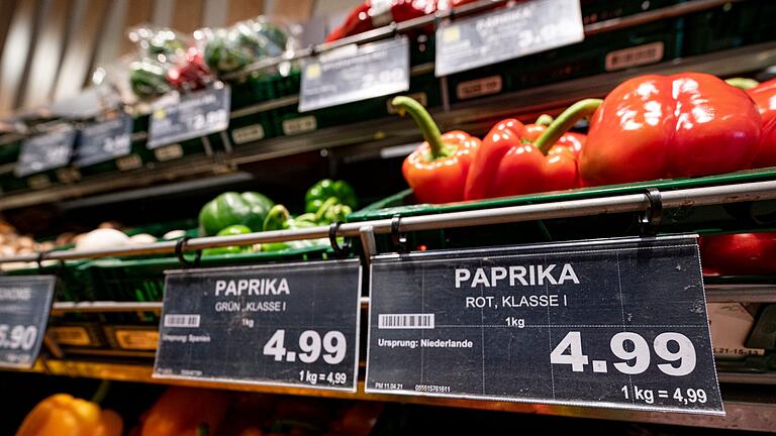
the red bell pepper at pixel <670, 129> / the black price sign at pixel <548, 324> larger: the black price sign
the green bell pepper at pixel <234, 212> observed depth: 53 cm
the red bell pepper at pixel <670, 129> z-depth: 30 cm
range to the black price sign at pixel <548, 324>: 26 cm
